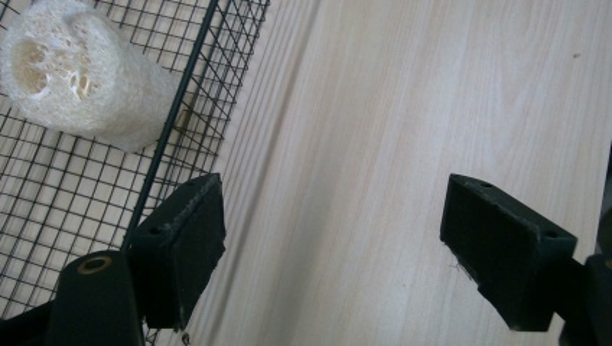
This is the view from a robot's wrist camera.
Guess how far the spot at (448, 43) is from the lens.
About 22.2 cm.
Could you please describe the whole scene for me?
The camera looks down past two dark, open gripper fingers at a pale surface with a wood-grain pattern. On the left is a black wire mesh basket holding a pale, fibrous loofah. The surface between the fingers is clear, with nothing held in the gripper.
Can you tell me which is farther away, the spot at (22, 36) or the table located at (403, 108)?
The table located at (403, 108).
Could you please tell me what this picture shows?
It shows a robot gripper's two open black fingers above a pale wood-grain surface, with a pale loofah in a black wire mesh basket at the upper left.
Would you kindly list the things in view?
A loofah, a black wire mesh basket, a pale wood-grain surface and two black gripper fingers.
